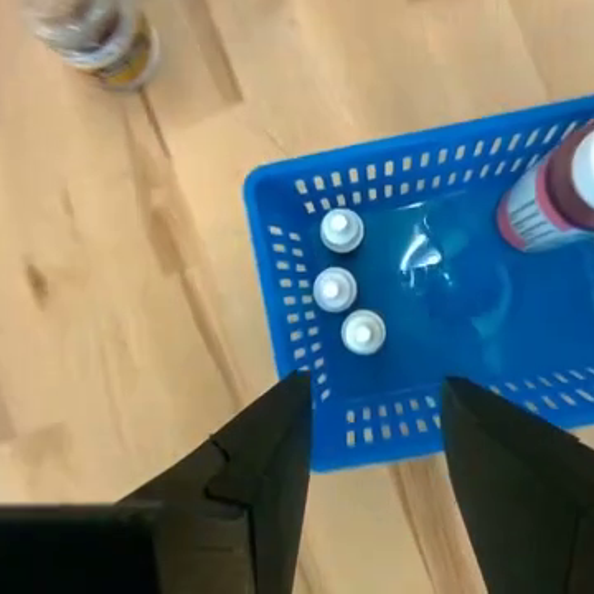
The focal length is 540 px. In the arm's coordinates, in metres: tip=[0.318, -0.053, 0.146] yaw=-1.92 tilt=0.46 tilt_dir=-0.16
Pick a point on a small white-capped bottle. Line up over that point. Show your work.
Small white-capped bottle: pixel (362, 327)
Going straight down, the gripper lands at: (380, 376)
Offset right in the picture ≈ -0.007 m
Offset up in the picture ≈ 0.020 m
Picture right, in the arm's axes = (cos(yaw), sin(yaw)) = (cos(-1.92), sin(-1.92)) = (-0.342, -0.940)
Picture up, in the arm's axes = (-sin(yaw), cos(yaw)) = (0.940, -0.342)
Move = offset right × picture right + offset up × picture up = -0.007 × (-0.342, -0.940) + 0.020 × (0.940, -0.342) = (0.021, 0.000) m
Goal = tip + move = (0.318, -0.053) + (0.021, 0.000) = (0.339, -0.053) m
Length of the move = √(0.021² + 0.000²) = 0.021 m
Already lined up (within 0.02 m)? 0.021 ≥ 0.02, so no
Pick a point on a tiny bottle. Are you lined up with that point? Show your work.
Tiny bottle: pixel (335, 282)
Going straight down, the gripper lands at: (380, 376)
Offset right in the picture ≈ -0.017 m
Offset up in the picture ≈ 0.037 m
Picture right, in the arm's axes = (cos(yaw), sin(yaw)) = (cos(-1.92), sin(-1.92)) = (-0.342, -0.940)
Picture up, in the arm's axes = (-sin(yaw), cos(yaw)) = (0.940, -0.342)
Move = offset right × picture right + offset up × picture up = -0.017 × (-0.342, -0.940) + 0.037 × (0.940, -0.342) = (0.041, 0.003) m
Goal = tip + move = (0.318, -0.053) + (0.041, 0.003) = (0.359, -0.050) m
Length of the move = √(0.041² + 0.003²) = 0.041 m
Lined up (within 0.02 m)? 0.041 ≥ 0.02, so no
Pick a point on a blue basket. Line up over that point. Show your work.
Blue basket: pixel (571, 327)
Going straight down, the gripper lands at: (380, 376)
Offset right in the picture ≈ 0.086 m
Offset up in the picture ≈ 0.022 m
Picture right, in the arm's axes = (cos(yaw), sin(yaw)) = (cos(-1.92), sin(-1.92)) = (-0.342, -0.940)
Picture up, in the arm's axes = (-sin(yaw), cos(yaw)) = (0.940, -0.342)
Move = offset right × picture right + offset up × picture up = 0.086 × (-0.342, -0.940) + 0.022 × (0.940, -0.342) = (-0.009, -0.088) m
Goal = tip + move = (0.318, -0.053) + (-0.009, -0.088) = (0.309, -0.141) m
Length of the move = √((-0.009)² + (-0.088)²) = 0.088 m
Already lined up (within 0.02 m)? 0.088 ≥ 0.02, so no
